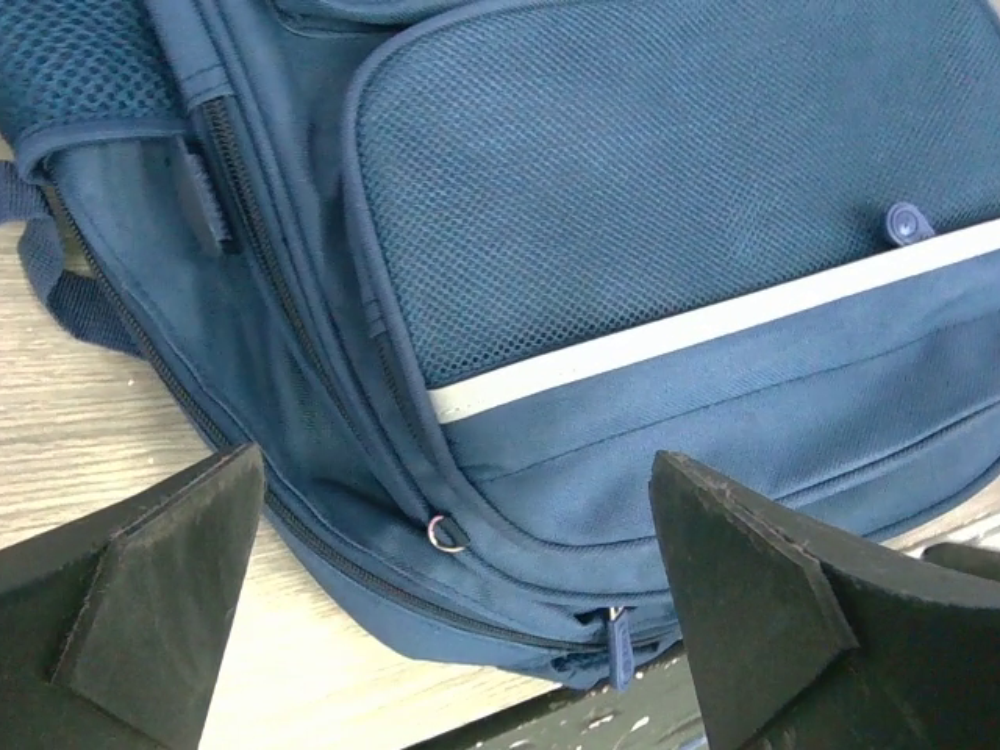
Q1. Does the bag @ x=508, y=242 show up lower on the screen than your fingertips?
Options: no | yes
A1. no

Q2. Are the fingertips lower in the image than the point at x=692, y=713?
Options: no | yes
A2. no

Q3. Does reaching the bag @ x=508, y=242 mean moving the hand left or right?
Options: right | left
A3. right

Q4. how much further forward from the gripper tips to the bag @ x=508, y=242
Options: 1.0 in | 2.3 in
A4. 2.3 in

